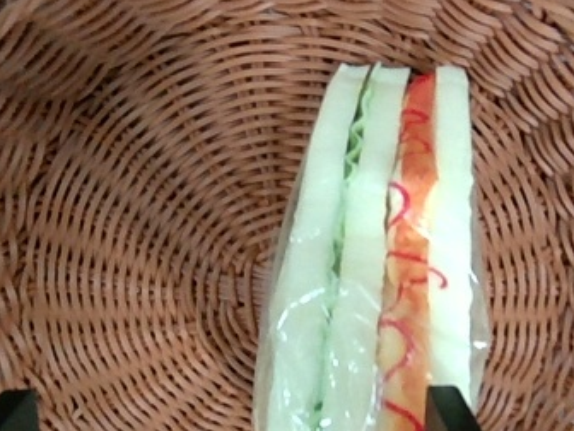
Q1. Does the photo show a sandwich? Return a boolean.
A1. True

